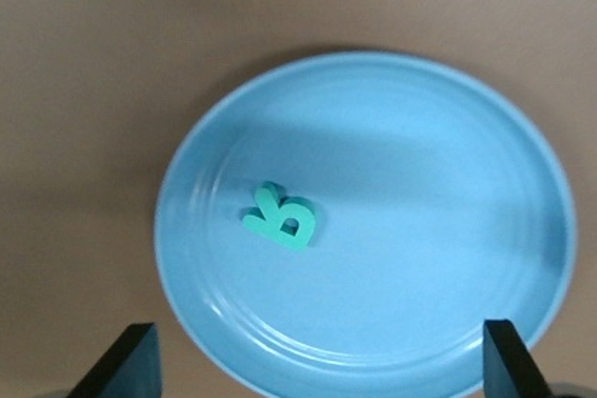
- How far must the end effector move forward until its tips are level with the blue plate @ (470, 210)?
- about 11.0 cm
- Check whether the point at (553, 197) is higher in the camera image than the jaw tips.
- yes
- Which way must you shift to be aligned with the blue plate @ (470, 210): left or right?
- right
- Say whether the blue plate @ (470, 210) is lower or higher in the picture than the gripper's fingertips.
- higher
